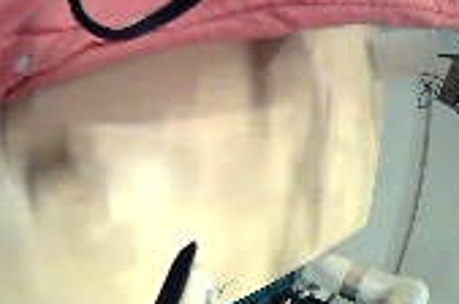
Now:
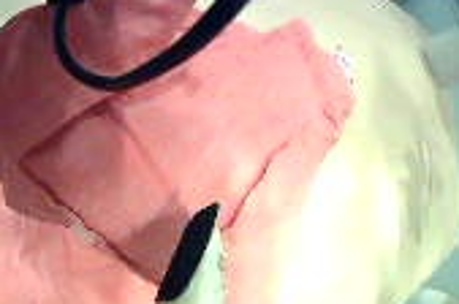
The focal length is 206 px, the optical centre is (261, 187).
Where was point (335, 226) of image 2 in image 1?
[243, 142]
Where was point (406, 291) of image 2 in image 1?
[310, 249]
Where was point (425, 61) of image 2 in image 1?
[369, 51]
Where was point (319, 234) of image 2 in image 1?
[224, 143]
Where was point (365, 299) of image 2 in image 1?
[267, 239]
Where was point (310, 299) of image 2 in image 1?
[206, 215]
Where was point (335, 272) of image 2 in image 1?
[236, 193]
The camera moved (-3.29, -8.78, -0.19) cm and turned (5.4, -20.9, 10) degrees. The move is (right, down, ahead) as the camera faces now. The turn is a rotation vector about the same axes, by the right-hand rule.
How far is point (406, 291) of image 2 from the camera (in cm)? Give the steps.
In image 1: (310, 249)
Lens distortion: too large to triangulate
Depth ≈ 36.5 cm
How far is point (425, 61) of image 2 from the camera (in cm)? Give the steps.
In image 1: (369, 51)
Lens distortion: too large to triangulate
Depth ≈ 41.5 cm
